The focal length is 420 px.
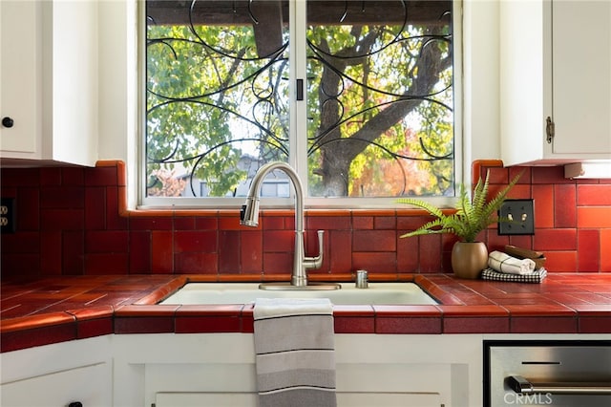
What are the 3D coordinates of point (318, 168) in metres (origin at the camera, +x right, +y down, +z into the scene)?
(0.05, -0.14, 1.63)

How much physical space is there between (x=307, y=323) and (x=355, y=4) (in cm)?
125

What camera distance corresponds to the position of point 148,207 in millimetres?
1614

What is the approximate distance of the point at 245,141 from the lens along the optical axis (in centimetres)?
163

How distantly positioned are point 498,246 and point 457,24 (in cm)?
87

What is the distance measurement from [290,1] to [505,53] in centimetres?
82

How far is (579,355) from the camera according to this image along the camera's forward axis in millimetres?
978

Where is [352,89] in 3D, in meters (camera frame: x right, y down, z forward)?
(0.18, -0.44, 1.63)

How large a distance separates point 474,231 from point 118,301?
3.67ft

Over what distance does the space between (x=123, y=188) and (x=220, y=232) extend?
0.38 meters

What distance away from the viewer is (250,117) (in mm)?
1628

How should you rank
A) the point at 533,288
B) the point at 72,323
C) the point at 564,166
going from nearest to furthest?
1. the point at 72,323
2. the point at 533,288
3. the point at 564,166

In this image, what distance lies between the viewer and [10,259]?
1521 millimetres

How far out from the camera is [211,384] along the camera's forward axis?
101 cm

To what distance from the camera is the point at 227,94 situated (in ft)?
5.35

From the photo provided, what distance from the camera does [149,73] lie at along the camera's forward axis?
1650 mm

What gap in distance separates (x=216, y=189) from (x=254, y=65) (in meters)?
0.51

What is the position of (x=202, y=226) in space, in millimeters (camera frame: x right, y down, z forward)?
(-375, 86, 1530)

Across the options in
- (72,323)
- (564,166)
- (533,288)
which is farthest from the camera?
(564,166)

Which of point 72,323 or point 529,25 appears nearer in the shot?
point 72,323

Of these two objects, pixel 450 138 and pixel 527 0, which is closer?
pixel 527 0

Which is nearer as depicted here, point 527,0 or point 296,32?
point 527,0

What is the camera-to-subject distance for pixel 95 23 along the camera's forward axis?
152 cm
